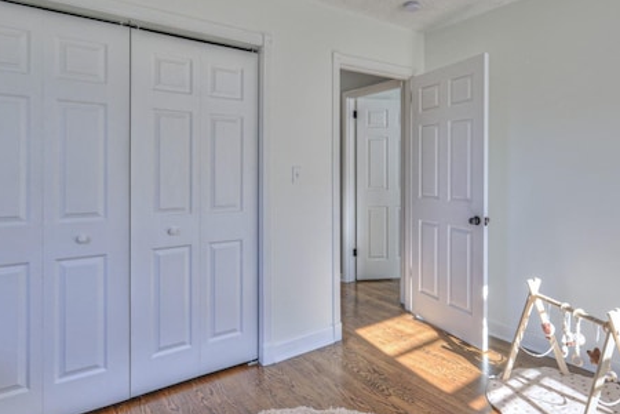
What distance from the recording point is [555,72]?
2.66 metres

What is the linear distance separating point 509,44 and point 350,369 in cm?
251

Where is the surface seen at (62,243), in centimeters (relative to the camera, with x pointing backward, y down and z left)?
(-215, 18, 121)

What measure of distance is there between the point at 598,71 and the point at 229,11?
7.47 ft

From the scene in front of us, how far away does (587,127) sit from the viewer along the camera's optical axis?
2512 mm

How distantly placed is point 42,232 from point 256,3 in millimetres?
1777

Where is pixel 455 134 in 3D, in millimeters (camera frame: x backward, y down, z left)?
(-2996, -529, -1065)

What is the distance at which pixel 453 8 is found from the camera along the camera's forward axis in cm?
302

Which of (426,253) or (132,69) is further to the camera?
(426,253)

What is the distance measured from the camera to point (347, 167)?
188 inches

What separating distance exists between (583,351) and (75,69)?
340cm

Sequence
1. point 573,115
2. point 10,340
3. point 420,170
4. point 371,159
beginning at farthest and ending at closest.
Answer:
point 371,159 > point 420,170 > point 573,115 > point 10,340

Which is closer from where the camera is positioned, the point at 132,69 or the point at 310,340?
the point at 132,69

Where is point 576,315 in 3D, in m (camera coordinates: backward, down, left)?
(-2.07, 0.55, -1.35)

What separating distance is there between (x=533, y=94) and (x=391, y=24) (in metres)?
1.23

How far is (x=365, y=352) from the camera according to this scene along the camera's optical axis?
9.64 feet

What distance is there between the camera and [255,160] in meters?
2.73

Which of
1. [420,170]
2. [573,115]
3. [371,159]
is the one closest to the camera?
[573,115]

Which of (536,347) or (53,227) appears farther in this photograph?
(536,347)

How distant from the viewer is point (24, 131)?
2.03 metres

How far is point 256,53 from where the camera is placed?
8.86 ft

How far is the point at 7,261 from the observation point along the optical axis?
203cm

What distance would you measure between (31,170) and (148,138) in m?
0.56
